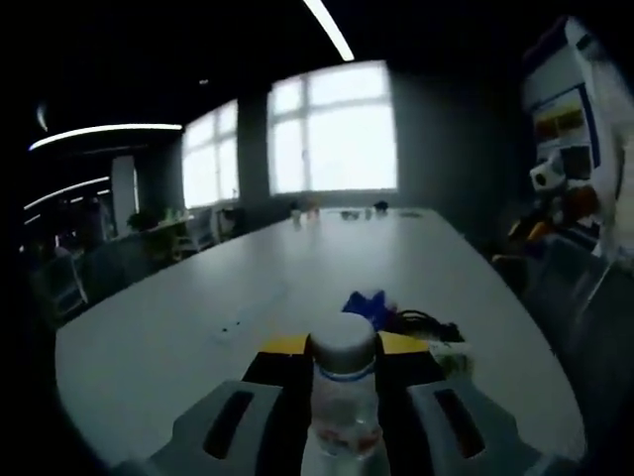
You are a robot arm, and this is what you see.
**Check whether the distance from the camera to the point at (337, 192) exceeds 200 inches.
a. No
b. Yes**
a. No

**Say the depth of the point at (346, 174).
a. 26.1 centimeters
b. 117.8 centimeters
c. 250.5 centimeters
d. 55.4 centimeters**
c. 250.5 centimeters

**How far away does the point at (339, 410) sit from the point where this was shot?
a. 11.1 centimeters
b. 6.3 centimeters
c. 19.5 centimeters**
c. 19.5 centimeters

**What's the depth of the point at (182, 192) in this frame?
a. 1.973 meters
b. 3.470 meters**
b. 3.470 meters

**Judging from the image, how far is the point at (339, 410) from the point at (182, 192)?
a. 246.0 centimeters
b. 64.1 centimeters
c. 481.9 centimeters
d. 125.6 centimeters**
c. 481.9 centimeters

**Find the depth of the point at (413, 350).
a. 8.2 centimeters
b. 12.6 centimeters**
a. 8.2 centimeters

